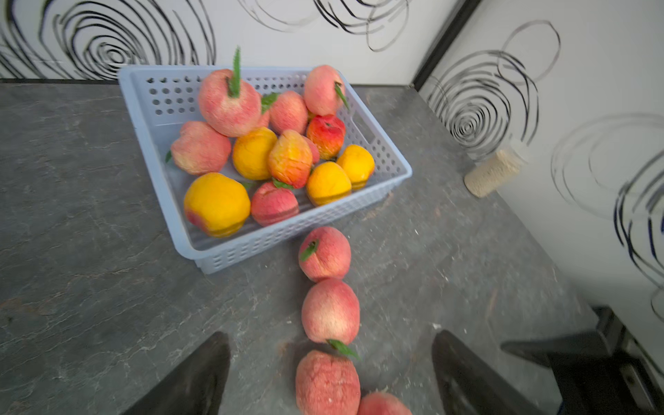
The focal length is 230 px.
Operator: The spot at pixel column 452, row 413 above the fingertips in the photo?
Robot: No.
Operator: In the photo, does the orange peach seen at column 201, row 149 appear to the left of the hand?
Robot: Yes
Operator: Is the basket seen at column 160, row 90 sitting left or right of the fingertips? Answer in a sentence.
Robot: For the basket, it's left.
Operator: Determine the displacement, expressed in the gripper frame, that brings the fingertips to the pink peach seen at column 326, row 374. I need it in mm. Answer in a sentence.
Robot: Go 4 millimetres left, 153 millimetres down and 75 millimetres forward.
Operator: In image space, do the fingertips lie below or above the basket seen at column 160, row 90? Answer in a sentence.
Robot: In the camera image, the fingertips are below the basket seen at column 160, row 90.
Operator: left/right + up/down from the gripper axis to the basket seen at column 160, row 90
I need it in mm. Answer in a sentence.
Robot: Aligning the claw with the basket seen at column 160, row 90 in the tool frame takes 230 millimetres left and 81 millimetres up.
